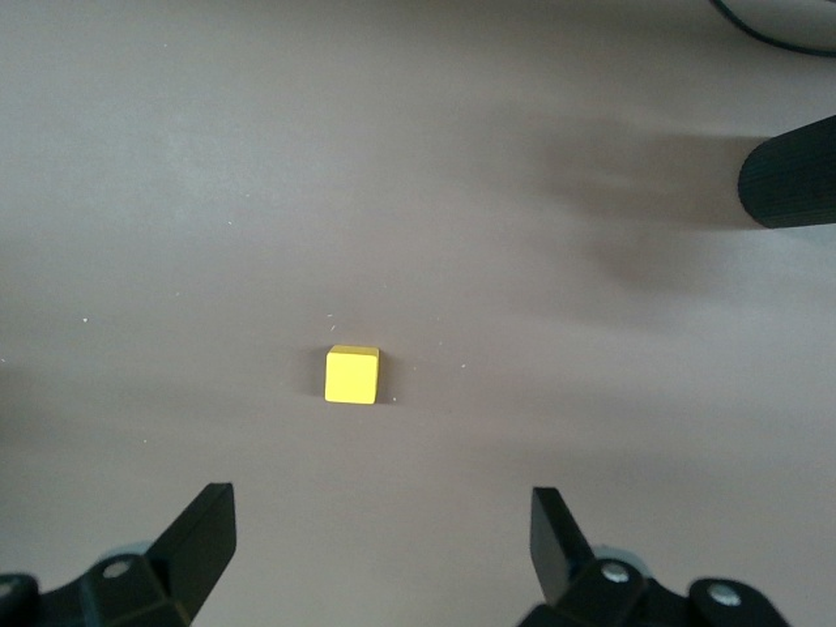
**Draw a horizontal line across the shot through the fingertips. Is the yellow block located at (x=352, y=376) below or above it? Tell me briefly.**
The yellow block located at (x=352, y=376) appears above the fingertips in the shot.

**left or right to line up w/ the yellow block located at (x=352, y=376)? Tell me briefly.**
I'm going with left.

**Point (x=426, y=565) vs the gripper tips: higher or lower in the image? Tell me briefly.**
In the image, point (x=426, y=565) appears lower than the gripper tips.

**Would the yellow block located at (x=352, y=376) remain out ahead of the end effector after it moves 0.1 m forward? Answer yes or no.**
Yes

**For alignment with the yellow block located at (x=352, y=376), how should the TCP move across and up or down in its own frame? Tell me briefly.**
The gripper should go 0.053 m left and 0.037 m down.

